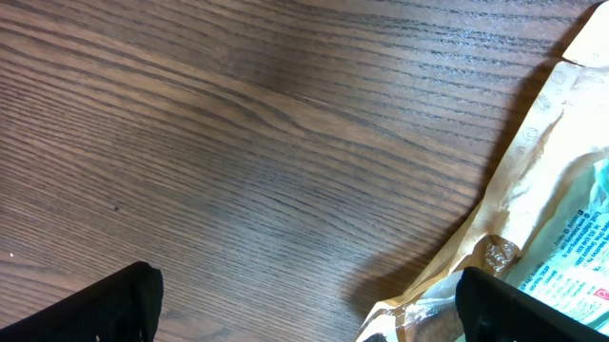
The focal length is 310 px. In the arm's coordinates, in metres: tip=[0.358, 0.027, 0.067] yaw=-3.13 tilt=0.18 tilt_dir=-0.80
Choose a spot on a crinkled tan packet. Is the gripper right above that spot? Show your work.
Crinkled tan packet: pixel (561, 139)
Spot straight below the gripper: (322, 191)
Error right in the picture: about 0.107 m
Error up in the picture: about 0.034 m
Picture right, in the arm's axes = (cos(yaw), sin(yaw)) = (cos(-3.13), sin(-3.13)) = (-1.000, -0.012)
Picture up, in the arm's axes = (-sin(yaw), cos(yaw)) = (0.012, -1.000)
Move = error right * picture right + error up * picture up = 0.107 * (-1.000, -0.012) + 0.034 * (0.012, -1.000) = (-0.107, -0.035) m
Target = tip + move = (0.358, 0.027) + (-0.107, -0.035) = (0.251, -0.008) m
Distance to move = sqrt((-0.107)^2 + (-0.035)^2) = 0.113 m
Lined up (within 0.02 m)? 0.113 >= 0.02, so no
